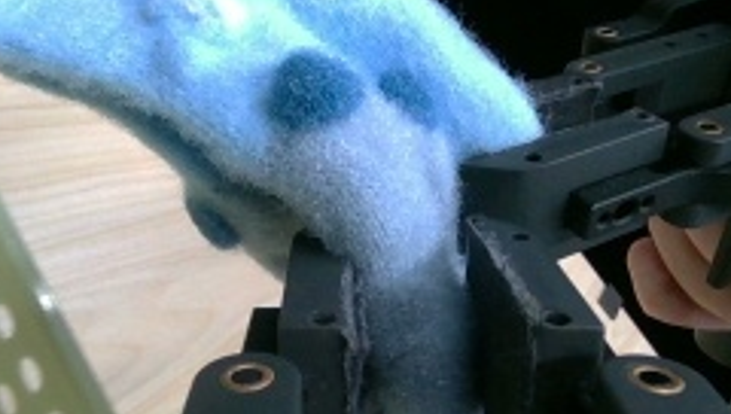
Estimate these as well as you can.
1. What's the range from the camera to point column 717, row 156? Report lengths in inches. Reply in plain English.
Close to 4.9 inches.
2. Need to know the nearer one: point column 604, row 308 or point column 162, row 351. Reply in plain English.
point column 162, row 351
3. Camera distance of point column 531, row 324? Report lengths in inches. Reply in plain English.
About 2.7 inches from the camera.
